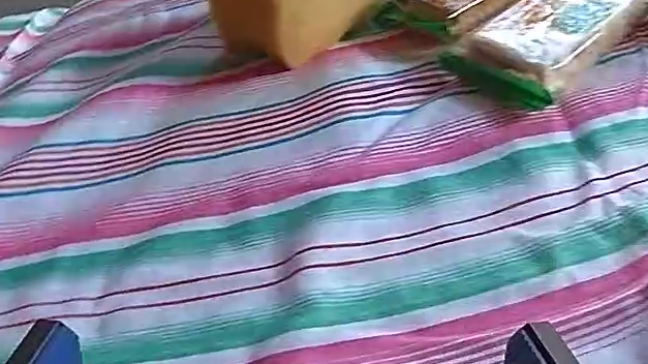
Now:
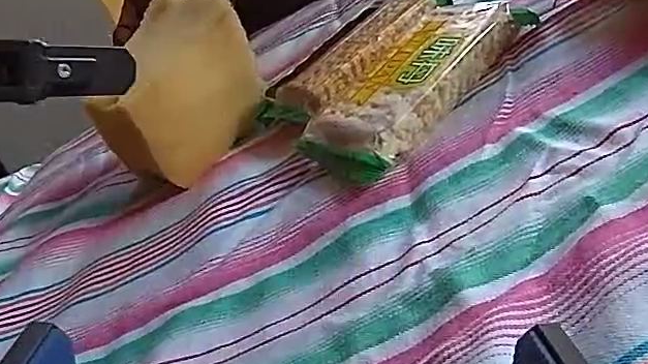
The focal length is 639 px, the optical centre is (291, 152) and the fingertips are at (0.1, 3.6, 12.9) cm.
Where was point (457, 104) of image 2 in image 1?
[599, 61]
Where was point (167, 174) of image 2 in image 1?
[284, 49]
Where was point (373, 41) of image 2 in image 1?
out of view
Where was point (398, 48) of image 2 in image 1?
out of view
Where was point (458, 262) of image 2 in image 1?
[642, 204]
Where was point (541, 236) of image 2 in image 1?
out of view
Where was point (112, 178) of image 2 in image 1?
[184, 39]
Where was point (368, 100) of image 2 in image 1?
[527, 34]
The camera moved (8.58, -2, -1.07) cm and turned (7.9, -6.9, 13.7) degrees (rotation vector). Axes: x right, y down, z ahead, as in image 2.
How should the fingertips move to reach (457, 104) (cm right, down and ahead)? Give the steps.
Same point in image 1: (599, 61)
Lens distortion: too large to triangulate
Estimated depth: about 24.7 cm
Right of the camera: about 6.6 cm
Down from the camera: about -1.9 cm
Offset = (right, down, depth) - fingertips = (6.6, -1.9, 24.7) - (0.1, 3.6, 12.9) = (6.5, -5.5, 11.8) cm
Between the fingers? no
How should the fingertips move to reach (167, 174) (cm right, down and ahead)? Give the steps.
Same point in image 1: (284, 49)
Lens distortion: small
With the camera's turn undone = (284, 49) rotated by (-7.9, 6.9, -13.7) degrees = (347, 132)
Shift in x = 347 - 167 = 180 px
Pixels from centre = 347 - 291 = 56 px
Depth = (focal length * move right - pixels from centre * move ahead) / shift = (639 * 8.58 - 56 * (-1.07)) / 180 = (5482.62 - (-59.92)) / 180 = 5542.54 / 180 = 30.8 cm
Right of the camera = (x - centre x) * depth / focal length = (167 - 291) * 30.8 / 639 = -6.0 cm
Down from the camera = (y - centre y) * depth / focal length = (174 - 152) * 30.8 / 639 = 1.1 cm
Offset = (right, down, depth) - fingertips = (-6.0, 1.1, 30.8) - (0.1, 3.6, 12.9) = (-6.1, -2.5, 17.9) cm
Between the fingers? no
